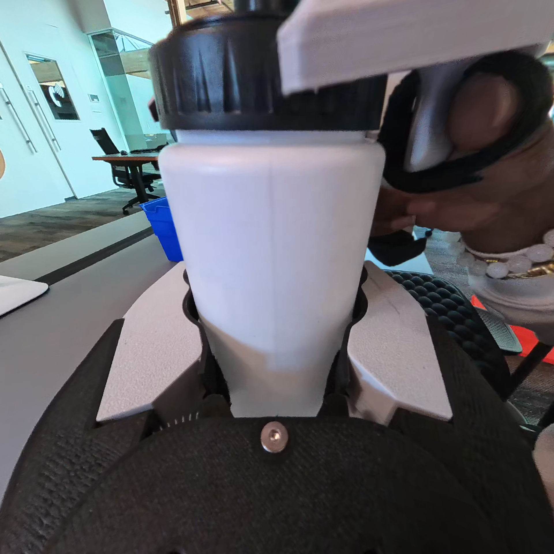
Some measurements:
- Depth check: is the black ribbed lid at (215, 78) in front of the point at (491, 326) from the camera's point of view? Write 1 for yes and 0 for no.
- 1
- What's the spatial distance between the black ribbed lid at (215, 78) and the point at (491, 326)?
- Roughly 47.2 cm.
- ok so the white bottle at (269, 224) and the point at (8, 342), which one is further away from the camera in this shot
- The point at (8, 342), I'd say.
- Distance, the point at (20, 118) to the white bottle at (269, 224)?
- They're about 540.2 cm apart.
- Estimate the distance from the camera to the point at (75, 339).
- That's 26.3 cm.
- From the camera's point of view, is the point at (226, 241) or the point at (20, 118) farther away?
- My answer is the point at (20, 118).
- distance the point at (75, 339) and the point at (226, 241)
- Around 30.4 cm.
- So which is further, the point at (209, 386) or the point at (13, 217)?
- The point at (13, 217) is the more distant one.
